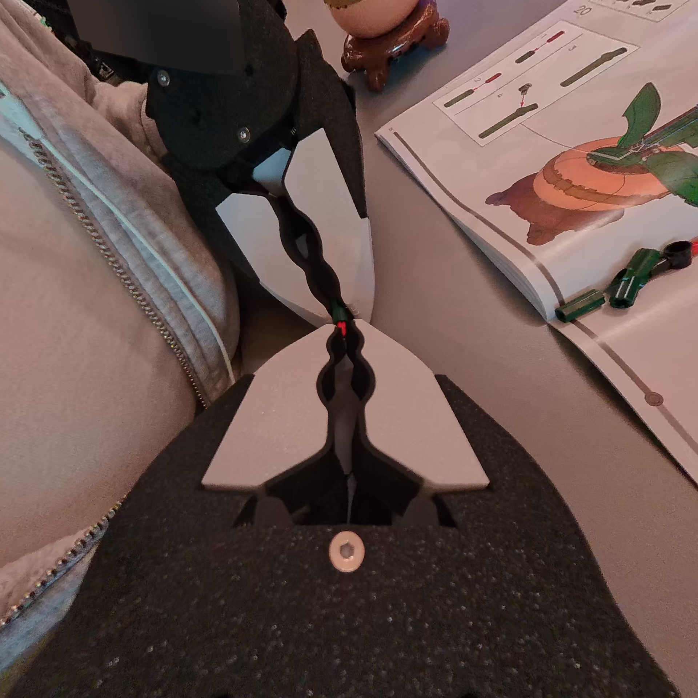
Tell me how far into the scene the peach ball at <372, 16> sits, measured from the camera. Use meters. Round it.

0.21

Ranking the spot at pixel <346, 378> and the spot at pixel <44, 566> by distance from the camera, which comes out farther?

spot at pixel <346, 378>

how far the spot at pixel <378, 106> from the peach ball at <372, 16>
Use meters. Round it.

0.05

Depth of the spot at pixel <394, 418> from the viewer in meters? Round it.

0.08

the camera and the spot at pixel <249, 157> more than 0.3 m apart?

No

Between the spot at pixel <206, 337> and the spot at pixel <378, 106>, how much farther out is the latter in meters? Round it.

0.09

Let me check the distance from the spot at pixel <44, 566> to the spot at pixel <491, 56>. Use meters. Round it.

0.36

